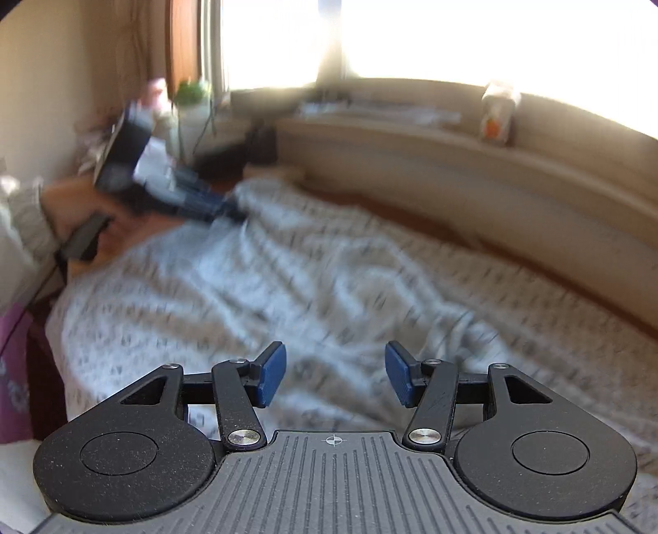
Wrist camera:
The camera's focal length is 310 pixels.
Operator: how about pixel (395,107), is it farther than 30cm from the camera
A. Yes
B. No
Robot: A. Yes
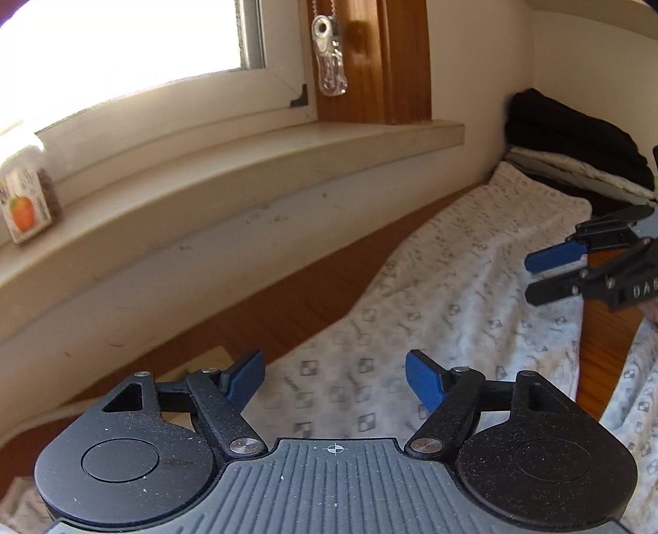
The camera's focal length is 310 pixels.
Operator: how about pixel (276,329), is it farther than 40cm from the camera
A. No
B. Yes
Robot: A. No
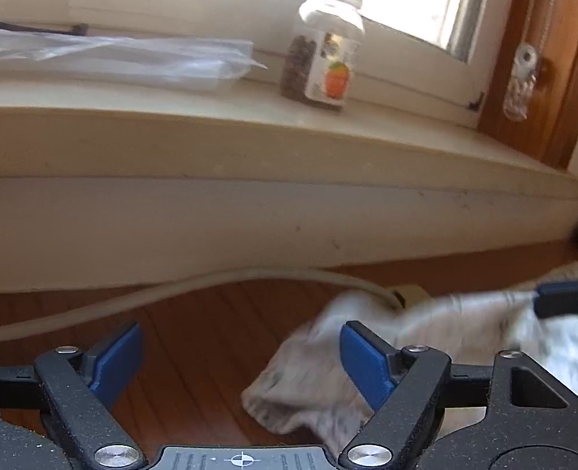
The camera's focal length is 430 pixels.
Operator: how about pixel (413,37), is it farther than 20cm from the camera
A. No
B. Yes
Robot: B. Yes
